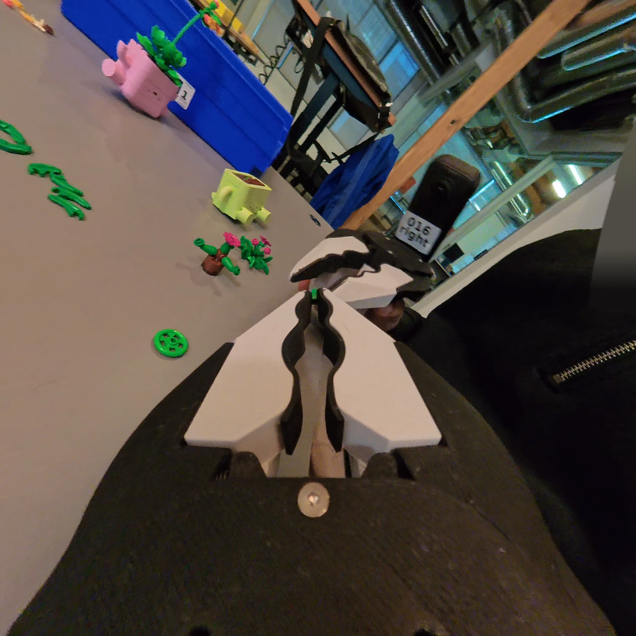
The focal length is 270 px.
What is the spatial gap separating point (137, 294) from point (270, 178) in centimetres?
46.4

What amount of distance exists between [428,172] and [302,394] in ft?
0.70

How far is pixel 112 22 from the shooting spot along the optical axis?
32.5cm

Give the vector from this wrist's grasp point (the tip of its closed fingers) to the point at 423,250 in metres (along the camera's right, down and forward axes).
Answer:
(0.104, -0.052, 0.111)

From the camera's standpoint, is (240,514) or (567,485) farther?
(567,485)

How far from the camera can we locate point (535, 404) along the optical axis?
0.20 meters

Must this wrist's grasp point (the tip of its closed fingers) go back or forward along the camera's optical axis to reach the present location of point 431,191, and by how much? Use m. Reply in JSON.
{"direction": "forward", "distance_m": 0.077}

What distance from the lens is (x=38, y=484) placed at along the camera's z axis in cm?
9.3

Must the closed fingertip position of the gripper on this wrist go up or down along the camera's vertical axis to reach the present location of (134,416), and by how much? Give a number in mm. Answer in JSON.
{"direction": "down", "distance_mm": 61}

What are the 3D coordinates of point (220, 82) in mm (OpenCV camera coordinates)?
(-131, -315, 357)

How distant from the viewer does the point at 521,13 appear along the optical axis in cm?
267.8

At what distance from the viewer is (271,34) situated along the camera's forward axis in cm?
499.0

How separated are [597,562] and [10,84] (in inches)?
19.15

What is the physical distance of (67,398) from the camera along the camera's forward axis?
11.3 cm

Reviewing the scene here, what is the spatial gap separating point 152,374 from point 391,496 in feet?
0.45

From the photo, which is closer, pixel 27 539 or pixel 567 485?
pixel 27 539

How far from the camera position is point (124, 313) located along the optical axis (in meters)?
0.15

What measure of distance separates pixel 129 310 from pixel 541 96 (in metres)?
4.55

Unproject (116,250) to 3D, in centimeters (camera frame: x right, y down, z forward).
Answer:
(-13.2, -4.4, 17.5)

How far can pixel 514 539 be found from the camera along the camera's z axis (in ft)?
0.16

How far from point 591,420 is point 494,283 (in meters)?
0.17

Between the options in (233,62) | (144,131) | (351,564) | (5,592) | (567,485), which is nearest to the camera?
(351,564)

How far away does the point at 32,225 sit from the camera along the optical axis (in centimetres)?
14.6

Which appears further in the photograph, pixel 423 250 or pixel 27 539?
pixel 423 250

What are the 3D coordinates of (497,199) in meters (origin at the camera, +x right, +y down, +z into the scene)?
(2.268, -1.500, 3.381)

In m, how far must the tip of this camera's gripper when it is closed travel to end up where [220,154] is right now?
0.39

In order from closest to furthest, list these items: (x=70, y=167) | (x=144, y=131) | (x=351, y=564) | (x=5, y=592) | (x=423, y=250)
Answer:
1. (x=351, y=564)
2. (x=5, y=592)
3. (x=70, y=167)
4. (x=423, y=250)
5. (x=144, y=131)
